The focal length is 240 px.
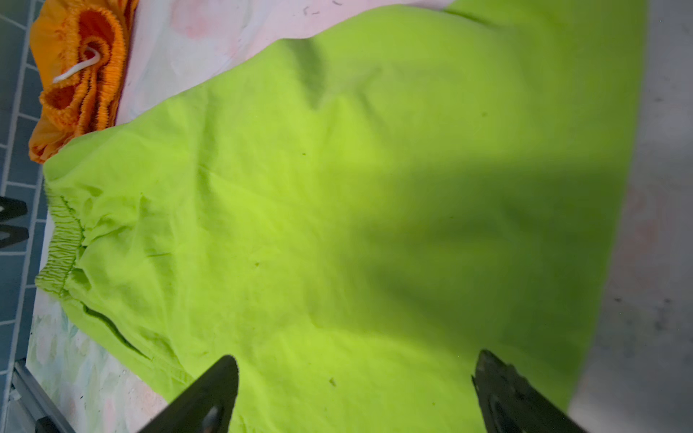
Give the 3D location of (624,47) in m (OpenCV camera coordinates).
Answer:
(0.120, -0.074, 0.108)

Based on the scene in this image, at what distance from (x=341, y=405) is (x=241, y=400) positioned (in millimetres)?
80

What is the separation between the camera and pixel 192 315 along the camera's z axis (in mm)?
199

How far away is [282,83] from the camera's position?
173 millimetres

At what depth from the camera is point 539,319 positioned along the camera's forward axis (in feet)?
0.37

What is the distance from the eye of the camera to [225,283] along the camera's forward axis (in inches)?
7.52

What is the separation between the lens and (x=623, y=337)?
0.10 meters

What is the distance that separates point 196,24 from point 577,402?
429 millimetres

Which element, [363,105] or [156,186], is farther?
[156,186]

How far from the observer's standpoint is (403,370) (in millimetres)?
136

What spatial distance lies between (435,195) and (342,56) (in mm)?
111

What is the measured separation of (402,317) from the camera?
0.14m

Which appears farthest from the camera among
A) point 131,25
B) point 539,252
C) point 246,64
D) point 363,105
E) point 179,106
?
point 131,25

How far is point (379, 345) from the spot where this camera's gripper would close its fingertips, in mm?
50

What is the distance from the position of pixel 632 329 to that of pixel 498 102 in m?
0.11

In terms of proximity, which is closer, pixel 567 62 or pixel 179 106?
pixel 567 62

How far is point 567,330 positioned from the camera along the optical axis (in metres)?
0.11

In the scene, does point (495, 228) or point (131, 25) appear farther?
point (131, 25)

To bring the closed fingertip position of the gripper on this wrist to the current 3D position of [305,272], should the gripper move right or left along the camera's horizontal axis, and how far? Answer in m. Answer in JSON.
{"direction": "left", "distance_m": 0.030}

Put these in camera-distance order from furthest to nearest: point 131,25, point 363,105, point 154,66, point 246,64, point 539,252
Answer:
point 131,25 > point 154,66 > point 246,64 > point 363,105 > point 539,252

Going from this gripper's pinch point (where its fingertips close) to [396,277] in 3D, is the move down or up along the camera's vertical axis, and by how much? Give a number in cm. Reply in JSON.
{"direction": "up", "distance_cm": 2.2}

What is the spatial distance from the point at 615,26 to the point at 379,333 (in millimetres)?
177

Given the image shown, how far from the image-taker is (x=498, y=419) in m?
0.08

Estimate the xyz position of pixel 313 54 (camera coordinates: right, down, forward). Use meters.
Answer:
(-0.027, -0.113, 0.174)

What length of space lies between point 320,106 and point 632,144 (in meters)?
0.16

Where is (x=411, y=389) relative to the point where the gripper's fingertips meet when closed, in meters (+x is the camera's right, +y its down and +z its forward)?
(0.034, 0.034, 0.039)

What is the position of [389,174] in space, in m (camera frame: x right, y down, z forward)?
(0.022, -0.027, 0.145)
